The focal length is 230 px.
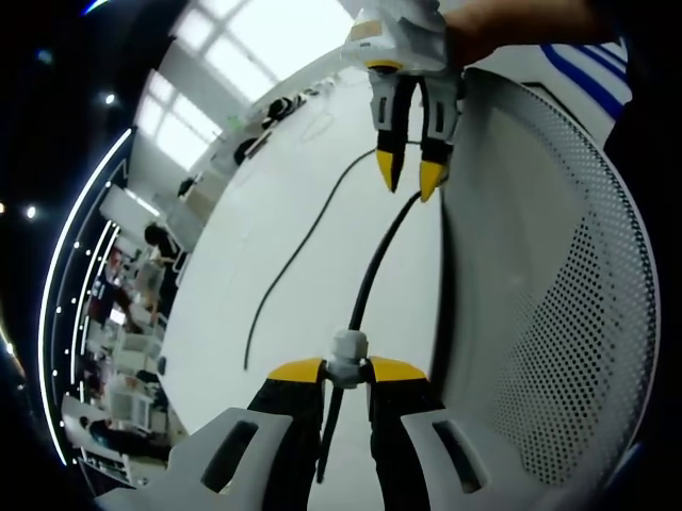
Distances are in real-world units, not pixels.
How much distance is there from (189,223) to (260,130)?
35.10 inches

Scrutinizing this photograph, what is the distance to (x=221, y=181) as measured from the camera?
2.868 m

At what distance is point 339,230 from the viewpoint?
0.454m

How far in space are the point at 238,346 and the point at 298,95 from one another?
1.503 meters

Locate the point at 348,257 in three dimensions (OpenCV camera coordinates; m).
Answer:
(0.007, -0.001, 0.407)

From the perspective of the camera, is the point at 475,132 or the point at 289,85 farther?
the point at 289,85

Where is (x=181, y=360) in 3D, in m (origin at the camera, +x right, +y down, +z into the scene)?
(-0.605, 0.382, 0.611)

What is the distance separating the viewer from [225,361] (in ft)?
1.532

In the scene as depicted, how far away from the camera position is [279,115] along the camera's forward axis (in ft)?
4.111

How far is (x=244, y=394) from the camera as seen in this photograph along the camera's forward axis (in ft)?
1.263

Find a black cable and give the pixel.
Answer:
(373, 267)

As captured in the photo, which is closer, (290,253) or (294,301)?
(294,301)

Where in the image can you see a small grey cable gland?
(348, 357)

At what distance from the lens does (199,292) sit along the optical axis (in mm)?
730

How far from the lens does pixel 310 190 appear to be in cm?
59.4

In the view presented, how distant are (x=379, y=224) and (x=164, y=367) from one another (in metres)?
1.084

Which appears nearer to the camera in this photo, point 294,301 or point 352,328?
point 352,328

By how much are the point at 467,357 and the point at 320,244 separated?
1.130 ft

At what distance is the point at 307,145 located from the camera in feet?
2.561
